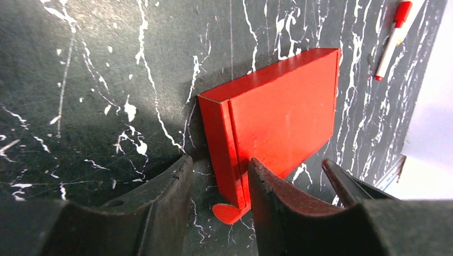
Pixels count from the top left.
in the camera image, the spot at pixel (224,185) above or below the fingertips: Below
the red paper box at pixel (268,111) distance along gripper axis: 2 cm
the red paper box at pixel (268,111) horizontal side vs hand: Right
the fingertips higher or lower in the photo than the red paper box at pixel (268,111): Lower
